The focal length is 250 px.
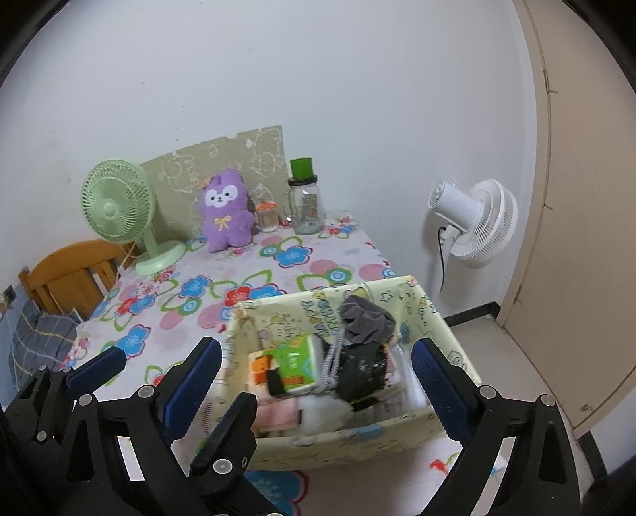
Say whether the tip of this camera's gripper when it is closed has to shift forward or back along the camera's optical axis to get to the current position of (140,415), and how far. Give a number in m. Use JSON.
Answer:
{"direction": "back", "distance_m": 0.077}

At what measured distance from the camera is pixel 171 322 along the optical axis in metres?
0.377

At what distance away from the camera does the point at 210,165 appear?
1.967ft

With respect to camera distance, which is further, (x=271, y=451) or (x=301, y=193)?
(x=301, y=193)

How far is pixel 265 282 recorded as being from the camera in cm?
45.0

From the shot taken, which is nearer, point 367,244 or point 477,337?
point 367,244

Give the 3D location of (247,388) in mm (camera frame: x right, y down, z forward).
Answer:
(-62, 106, 200)

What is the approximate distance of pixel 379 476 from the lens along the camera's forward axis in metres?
0.159

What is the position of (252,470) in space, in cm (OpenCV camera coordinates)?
(-6.2, 19.4, 17.5)

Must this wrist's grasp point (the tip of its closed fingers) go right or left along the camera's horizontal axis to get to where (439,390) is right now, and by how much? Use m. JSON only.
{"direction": "right", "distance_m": 0.047}

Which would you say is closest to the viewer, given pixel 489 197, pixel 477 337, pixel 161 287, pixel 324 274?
pixel 324 274

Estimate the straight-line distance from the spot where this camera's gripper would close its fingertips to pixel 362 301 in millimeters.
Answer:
110

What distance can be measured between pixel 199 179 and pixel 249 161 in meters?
0.157

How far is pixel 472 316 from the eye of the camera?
114.7 cm

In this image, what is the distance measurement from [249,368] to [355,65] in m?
0.747

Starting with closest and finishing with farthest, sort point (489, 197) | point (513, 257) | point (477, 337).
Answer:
point (489, 197), point (513, 257), point (477, 337)

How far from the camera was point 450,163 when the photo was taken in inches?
26.88

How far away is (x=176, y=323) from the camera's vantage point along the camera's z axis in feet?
1.224

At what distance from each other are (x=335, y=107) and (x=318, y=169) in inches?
7.48

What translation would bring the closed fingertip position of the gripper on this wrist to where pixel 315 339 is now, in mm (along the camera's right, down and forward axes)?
(-2, 24, 85)

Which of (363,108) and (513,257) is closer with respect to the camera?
(363,108)

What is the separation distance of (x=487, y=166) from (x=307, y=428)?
3.231 feet

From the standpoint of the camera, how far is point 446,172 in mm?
699

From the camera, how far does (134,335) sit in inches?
13.82

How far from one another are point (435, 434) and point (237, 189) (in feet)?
2.069

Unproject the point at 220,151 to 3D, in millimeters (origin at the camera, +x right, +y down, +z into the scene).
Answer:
(-267, -337, 584)

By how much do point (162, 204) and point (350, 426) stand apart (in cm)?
75.3
